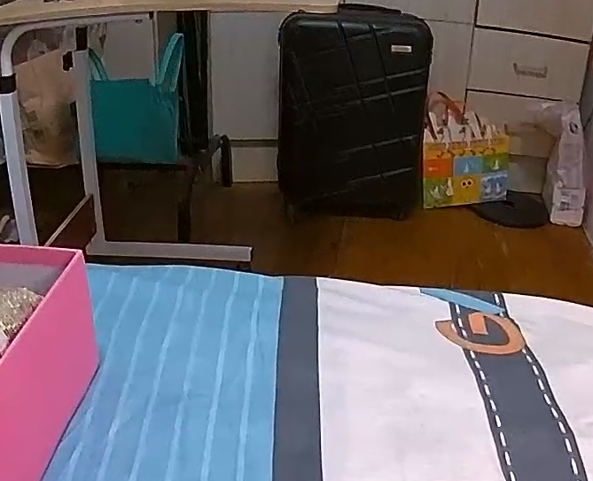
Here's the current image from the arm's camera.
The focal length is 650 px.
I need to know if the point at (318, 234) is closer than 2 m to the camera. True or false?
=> true
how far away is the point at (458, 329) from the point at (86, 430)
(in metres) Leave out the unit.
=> 0.329
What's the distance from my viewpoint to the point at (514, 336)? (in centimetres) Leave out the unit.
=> 56.0
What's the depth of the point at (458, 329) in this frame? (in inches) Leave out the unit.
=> 22.7
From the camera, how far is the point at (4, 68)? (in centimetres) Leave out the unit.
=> 96.9
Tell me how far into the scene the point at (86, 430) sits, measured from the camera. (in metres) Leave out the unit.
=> 0.450
